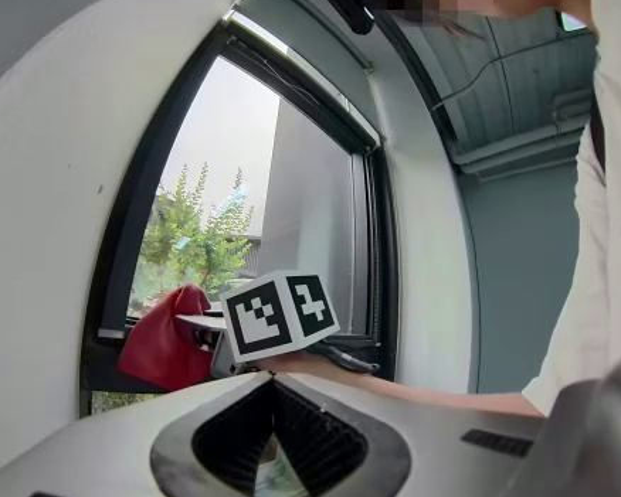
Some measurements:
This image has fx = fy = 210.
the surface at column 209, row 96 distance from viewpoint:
45.0 cm
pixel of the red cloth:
column 162, row 341
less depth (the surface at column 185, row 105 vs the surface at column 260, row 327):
the surface at column 260, row 327
